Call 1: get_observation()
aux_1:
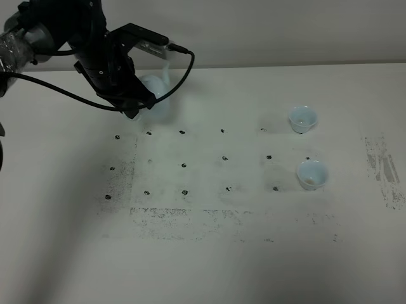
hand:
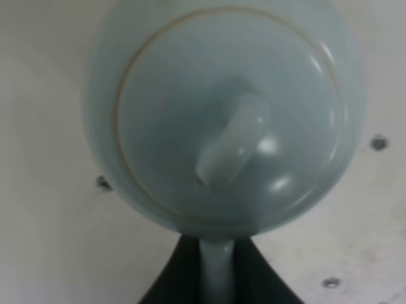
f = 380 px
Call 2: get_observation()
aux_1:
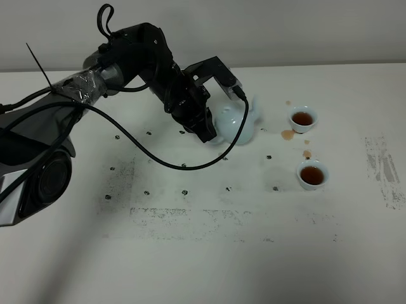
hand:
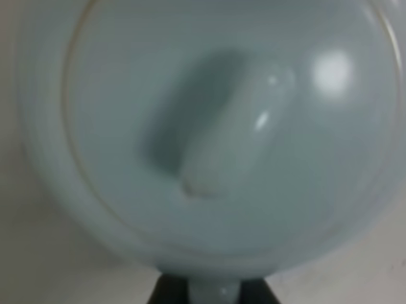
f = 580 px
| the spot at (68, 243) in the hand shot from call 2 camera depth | 166 millimeters |
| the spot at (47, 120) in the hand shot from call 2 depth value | 156 millimeters |
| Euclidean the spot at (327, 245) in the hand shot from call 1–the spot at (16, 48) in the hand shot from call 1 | 211 millimeters |
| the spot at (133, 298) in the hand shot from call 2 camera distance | 169 millimeters |
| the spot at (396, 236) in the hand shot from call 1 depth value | 241 millimeters |
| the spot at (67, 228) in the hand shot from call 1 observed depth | 228 millimeters |
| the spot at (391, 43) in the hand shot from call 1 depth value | 216 millimeters |
